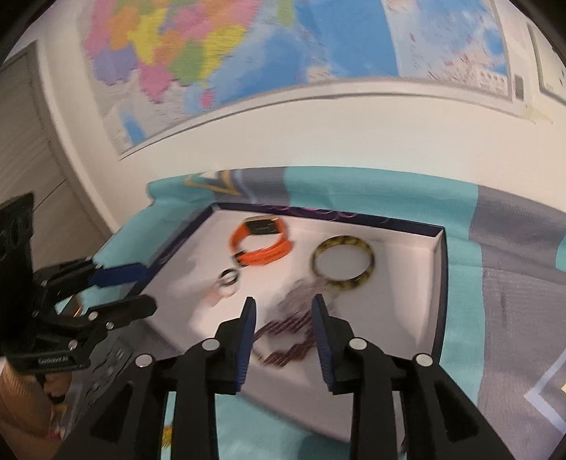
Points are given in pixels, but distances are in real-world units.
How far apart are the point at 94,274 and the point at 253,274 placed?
0.526 ft

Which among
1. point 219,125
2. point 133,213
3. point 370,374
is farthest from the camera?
point 133,213

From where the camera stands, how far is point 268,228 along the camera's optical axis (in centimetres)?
26.4

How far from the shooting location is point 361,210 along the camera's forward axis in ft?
0.90

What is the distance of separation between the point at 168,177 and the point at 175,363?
1.655ft

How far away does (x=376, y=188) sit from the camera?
24.9cm

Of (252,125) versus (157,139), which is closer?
(252,125)

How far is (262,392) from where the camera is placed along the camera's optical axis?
133 mm

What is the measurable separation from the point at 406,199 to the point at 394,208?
0.02 metres

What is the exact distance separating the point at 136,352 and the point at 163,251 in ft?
0.43

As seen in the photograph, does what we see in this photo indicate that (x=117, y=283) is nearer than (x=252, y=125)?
Yes

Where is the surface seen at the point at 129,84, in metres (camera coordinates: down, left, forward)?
(-0.343, 0.346, 0.339)

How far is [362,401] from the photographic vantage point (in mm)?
47

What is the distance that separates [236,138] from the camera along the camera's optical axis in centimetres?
33.1

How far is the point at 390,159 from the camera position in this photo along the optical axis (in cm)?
23.6

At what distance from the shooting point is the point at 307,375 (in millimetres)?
137

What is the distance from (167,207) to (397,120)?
0.46 m

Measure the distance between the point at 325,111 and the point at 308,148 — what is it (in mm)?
59

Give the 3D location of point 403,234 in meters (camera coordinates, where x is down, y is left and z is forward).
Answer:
(0.003, -0.117, 0.195)

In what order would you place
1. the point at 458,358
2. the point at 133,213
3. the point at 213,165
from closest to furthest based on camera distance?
the point at 458,358, the point at 213,165, the point at 133,213

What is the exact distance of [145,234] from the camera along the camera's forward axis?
37.7cm

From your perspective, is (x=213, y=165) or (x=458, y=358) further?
(x=213, y=165)

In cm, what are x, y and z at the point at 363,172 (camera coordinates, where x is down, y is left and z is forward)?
(-7.1, -9.9, 25.6)
